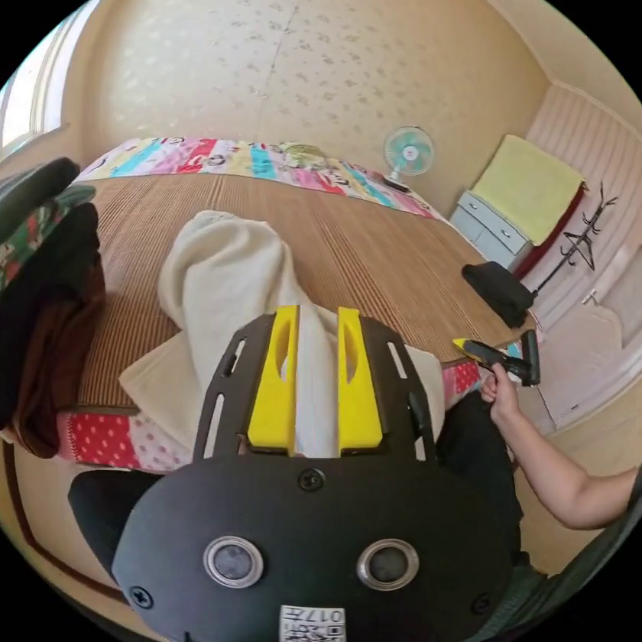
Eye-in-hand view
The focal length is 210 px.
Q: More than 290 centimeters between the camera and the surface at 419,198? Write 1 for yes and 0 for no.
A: 0
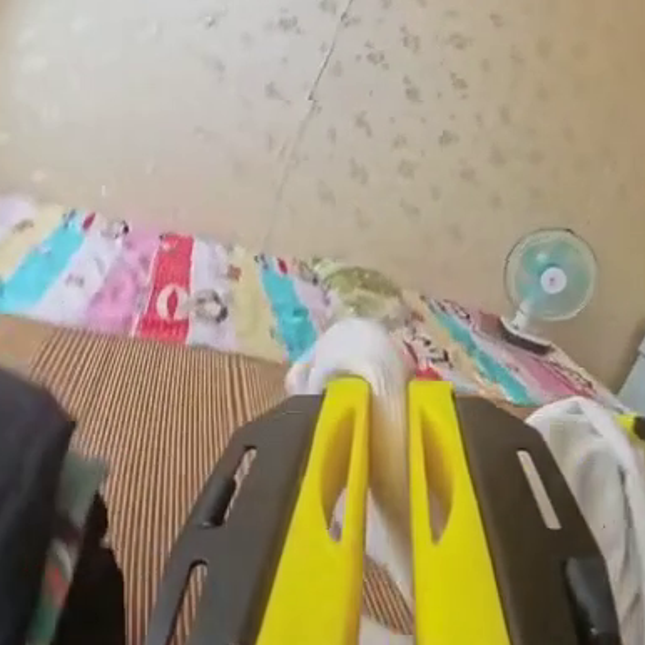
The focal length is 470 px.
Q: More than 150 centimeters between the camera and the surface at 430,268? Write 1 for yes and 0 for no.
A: 1
